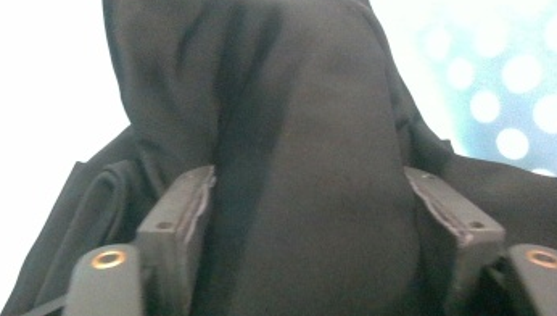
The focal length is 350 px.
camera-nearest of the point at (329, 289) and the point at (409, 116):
point at (329, 289)
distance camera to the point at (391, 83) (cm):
10.3
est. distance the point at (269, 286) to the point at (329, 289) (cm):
1.3
